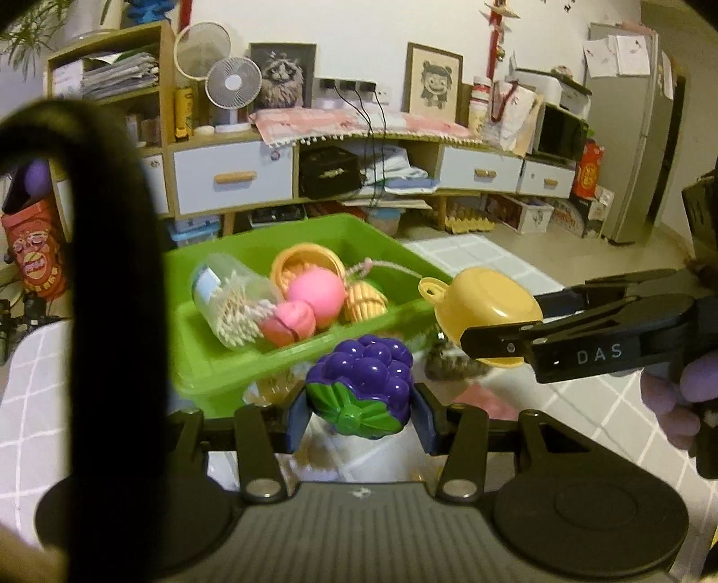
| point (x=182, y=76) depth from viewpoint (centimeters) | 78 |
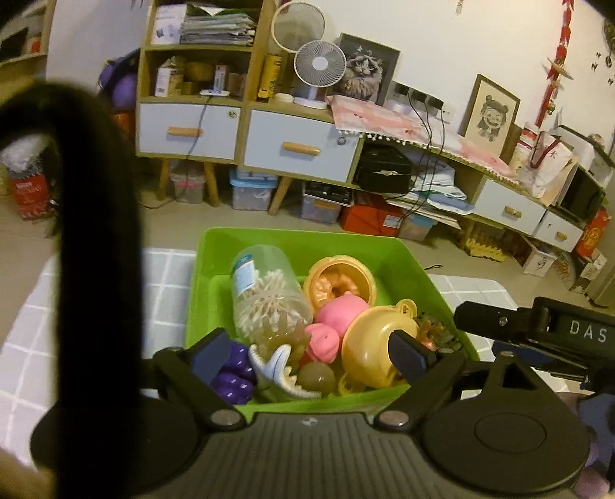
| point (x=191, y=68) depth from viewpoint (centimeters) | 77 |
